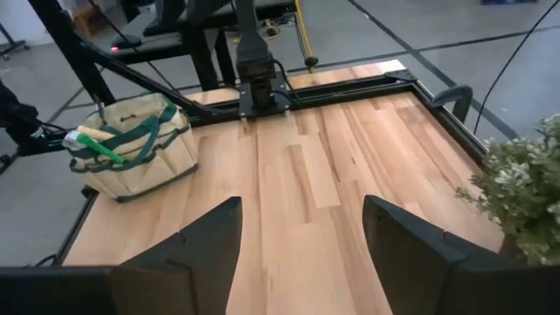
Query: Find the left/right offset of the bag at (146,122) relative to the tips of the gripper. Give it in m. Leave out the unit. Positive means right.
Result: -0.229
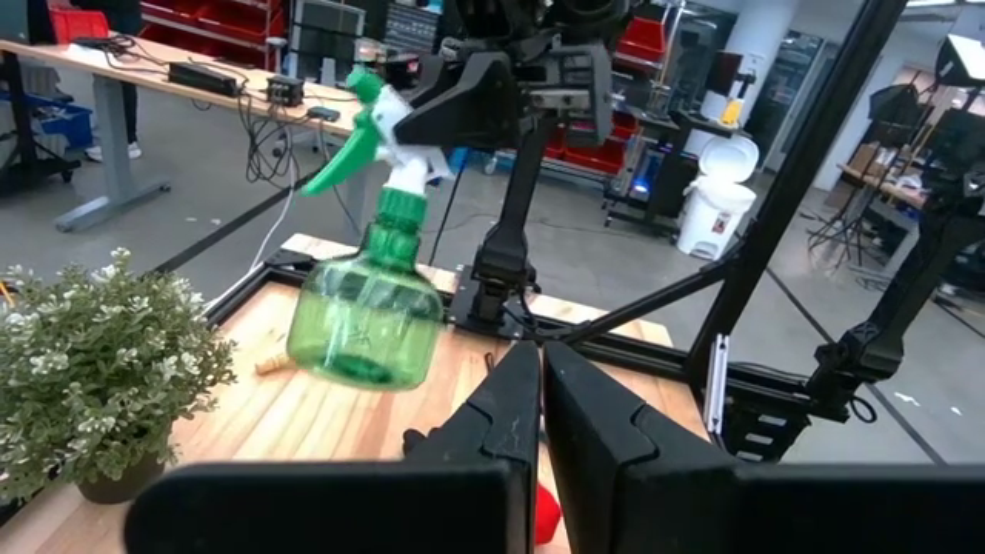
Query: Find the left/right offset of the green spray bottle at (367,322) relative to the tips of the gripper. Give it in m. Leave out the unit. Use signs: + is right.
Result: -0.082
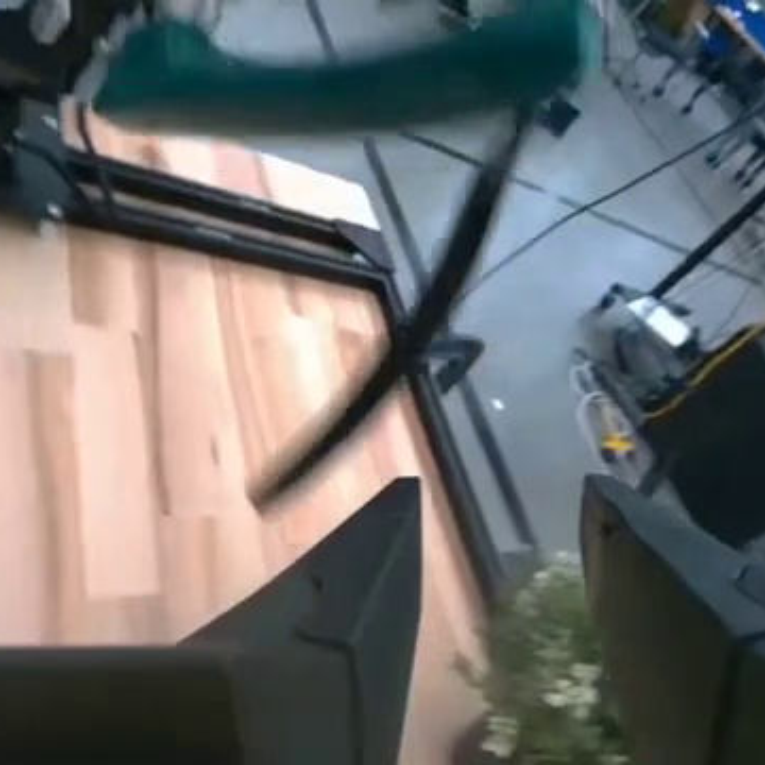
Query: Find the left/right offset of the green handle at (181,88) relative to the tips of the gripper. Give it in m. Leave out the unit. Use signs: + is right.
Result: -0.056
